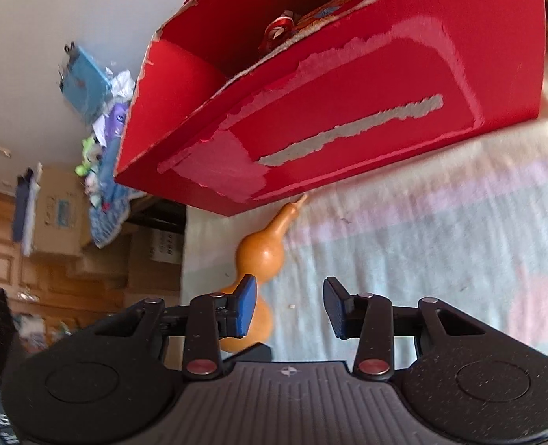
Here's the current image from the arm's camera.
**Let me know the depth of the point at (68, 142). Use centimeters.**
Maybe 108.6 centimeters.

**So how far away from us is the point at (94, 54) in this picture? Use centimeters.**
The point at (94, 54) sits about 67.3 centimeters away.

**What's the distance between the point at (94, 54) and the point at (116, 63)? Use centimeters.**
I'd say 8.5 centimeters.

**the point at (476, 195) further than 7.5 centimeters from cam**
Yes

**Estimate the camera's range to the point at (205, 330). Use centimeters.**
About 7.3 centimeters.

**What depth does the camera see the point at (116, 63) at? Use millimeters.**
About 728 millimeters from the camera.

